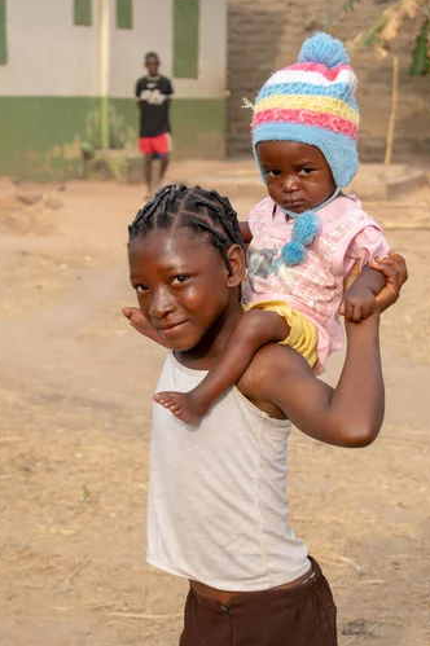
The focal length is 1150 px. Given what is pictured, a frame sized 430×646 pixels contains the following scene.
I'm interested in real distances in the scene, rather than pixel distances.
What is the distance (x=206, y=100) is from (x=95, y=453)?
13041 millimetres

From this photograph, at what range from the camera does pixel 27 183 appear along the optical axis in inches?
540

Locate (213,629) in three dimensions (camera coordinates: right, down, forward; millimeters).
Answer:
(-3, 553, 2064)

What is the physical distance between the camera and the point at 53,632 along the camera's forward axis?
3667 mm

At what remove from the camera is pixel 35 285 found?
876 cm

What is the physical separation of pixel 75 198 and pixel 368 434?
11.5m

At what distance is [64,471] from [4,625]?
134 cm

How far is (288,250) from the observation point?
211cm

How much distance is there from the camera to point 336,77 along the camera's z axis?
2.17 metres

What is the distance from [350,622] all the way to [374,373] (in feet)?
6.85

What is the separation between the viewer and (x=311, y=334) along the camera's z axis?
207 centimetres

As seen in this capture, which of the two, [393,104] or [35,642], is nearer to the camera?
[35,642]

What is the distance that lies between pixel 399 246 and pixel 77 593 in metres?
6.84

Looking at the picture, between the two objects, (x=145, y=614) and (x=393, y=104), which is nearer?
(x=145, y=614)

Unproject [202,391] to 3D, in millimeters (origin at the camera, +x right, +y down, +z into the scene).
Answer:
(-21, 115, 1927)

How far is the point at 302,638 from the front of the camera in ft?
6.72

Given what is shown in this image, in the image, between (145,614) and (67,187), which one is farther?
(67,187)

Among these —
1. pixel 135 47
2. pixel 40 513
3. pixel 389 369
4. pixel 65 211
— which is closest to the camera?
pixel 40 513

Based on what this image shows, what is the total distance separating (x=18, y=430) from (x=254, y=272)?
3571 millimetres

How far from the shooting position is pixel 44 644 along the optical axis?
3598 millimetres

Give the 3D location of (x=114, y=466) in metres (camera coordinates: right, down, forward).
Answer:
(-0.44, 0.64, 5.07)

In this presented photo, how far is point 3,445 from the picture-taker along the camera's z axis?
532 centimetres

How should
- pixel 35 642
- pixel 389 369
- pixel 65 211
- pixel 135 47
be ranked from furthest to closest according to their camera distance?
pixel 135 47, pixel 65 211, pixel 389 369, pixel 35 642
